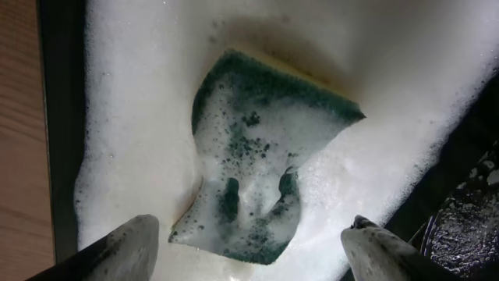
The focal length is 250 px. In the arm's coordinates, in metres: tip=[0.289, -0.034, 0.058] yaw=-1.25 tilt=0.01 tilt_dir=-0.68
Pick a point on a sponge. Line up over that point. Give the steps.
Sponge: at (263, 135)
Going straight down, the gripper lands at: (248, 171)
Offset right in the image: about 0.007 m
Offset up in the image: about 0.022 m
Image right, in the arm's axes = (cos(yaw), sin(yaw)) = (cos(-1.25), sin(-1.25)) = (0.315, -0.949)
Image up, in the arm's axes = (-sin(yaw), cos(yaw)) = (0.949, 0.315)
Move = offset right * image right + offset up * image up = 0.007 * (0.315, -0.949) + 0.022 * (0.949, 0.315) = (0.023, 0.000) m
New position = tip + move = (0.289, -0.034) + (0.023, 0.000) = (0.312, -0.034) m
Length of the move = sqrt(0.023^2 + 0.000^2) = 0.023 m
Lined up before the move (within 0.02 m)? 0.023 >= 0.02, so no
